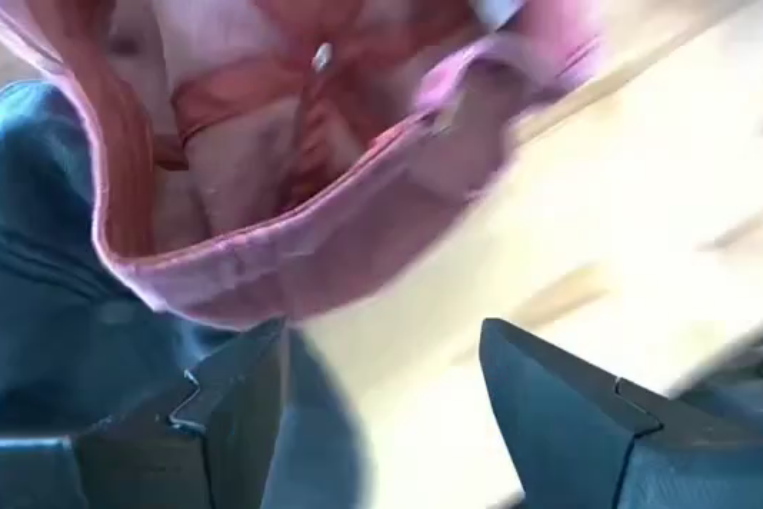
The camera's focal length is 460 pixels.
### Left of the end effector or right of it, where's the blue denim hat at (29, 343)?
Left!

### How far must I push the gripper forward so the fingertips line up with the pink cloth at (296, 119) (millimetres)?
I'd say 131 mm.

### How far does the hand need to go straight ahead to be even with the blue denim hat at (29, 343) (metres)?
Still 0.067 m.

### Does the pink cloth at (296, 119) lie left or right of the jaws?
Going by the photo, left.

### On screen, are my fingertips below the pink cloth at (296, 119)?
Yes.

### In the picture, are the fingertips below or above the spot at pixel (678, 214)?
The fingertips appear below the spot at pixel (678, 214) in the picture.

